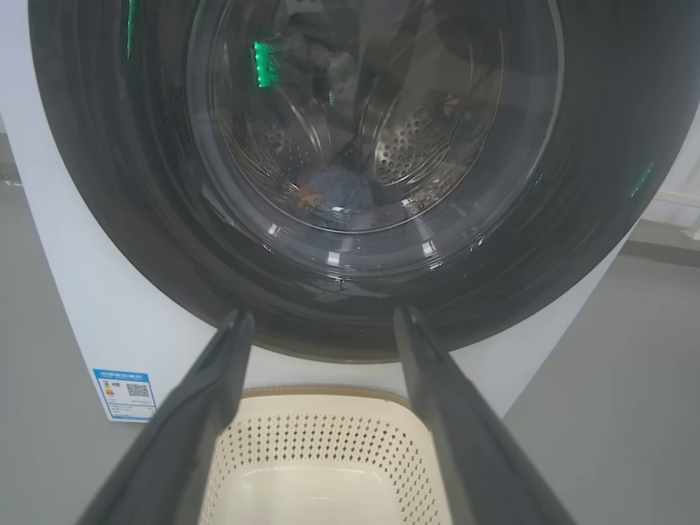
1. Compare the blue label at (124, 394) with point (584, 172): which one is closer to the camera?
point (584, 172)
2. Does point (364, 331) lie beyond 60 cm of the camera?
no
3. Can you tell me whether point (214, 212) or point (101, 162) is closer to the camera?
point (101, 162)
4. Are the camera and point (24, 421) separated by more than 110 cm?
no
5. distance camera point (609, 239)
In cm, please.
about 29.2 cm
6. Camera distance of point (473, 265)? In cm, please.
about 34.1 cm
